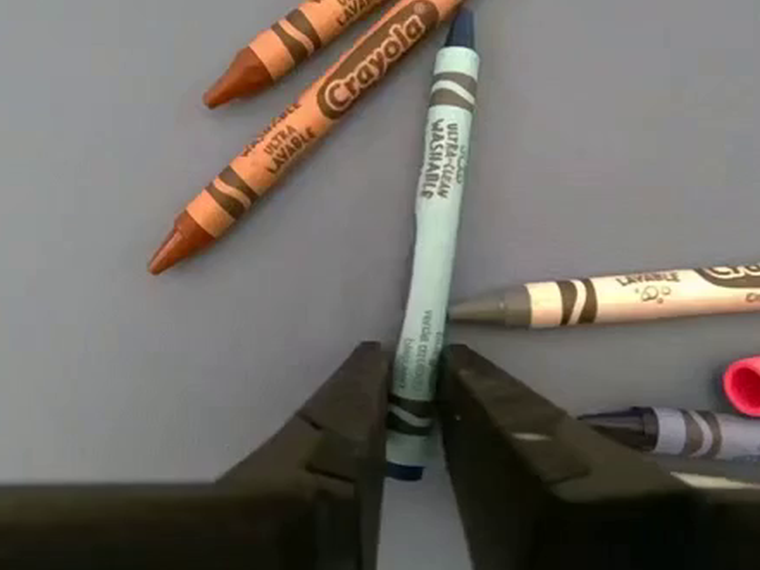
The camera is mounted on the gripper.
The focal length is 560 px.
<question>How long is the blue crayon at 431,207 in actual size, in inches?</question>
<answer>3.3 in</answer>
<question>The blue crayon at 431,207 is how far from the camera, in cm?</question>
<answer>9.9 cm</answer>
